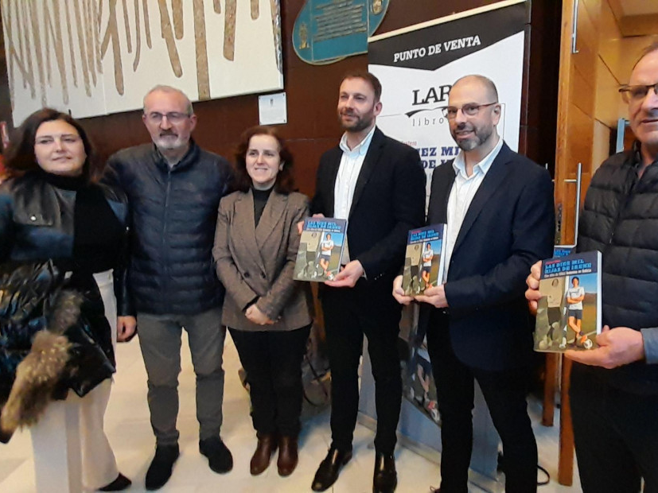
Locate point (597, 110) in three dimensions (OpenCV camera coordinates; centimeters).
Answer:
(173, -87, 293)

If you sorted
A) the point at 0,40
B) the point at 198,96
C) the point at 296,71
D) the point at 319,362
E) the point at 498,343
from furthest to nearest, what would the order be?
the point at 0,40, the point at 198,96, the point at 296,71, the point at 319,362, the point at 498,343

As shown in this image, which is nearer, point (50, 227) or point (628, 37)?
point (50, 227)

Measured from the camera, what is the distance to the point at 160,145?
1864 millimetres

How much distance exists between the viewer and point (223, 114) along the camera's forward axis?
375cm

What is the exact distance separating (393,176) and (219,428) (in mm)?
1409

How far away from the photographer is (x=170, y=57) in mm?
4046

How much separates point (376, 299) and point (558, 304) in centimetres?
82

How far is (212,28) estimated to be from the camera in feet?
12.0

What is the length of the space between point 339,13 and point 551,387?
2401 millimetres

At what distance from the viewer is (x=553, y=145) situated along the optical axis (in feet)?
6.91

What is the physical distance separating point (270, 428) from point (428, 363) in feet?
2.59

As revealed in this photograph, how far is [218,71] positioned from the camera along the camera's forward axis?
12.0ft

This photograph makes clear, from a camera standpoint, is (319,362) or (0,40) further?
(0,40)

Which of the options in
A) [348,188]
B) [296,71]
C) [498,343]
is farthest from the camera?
[296,71]

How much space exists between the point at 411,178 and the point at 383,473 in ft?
3.97

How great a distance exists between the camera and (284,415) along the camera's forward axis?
213cm

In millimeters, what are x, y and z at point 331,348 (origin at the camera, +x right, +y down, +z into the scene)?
(11, 425, 1943)

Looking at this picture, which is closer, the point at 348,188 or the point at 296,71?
the point at 348,188

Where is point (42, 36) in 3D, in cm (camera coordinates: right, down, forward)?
(-323, -238, 540)

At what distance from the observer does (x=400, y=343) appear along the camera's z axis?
87.1 inches

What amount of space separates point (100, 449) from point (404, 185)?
166 cm

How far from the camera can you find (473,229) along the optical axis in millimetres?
1423
